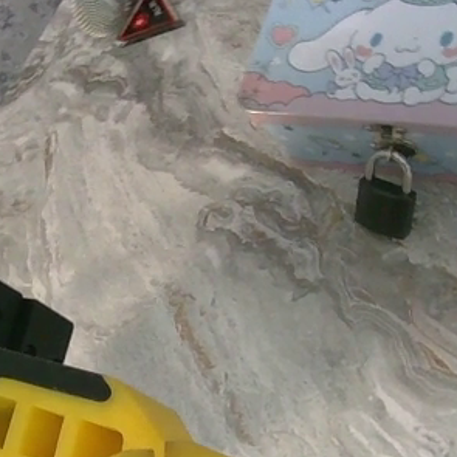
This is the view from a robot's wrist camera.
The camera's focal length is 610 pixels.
1. If a hook dragged the padlock horizontally until it lined up with the picture's centre, would it move right or left?
Options: right | left
left
2. To turn away from the padlock, should the wrist camera pan left or right?
Options: right | left
left
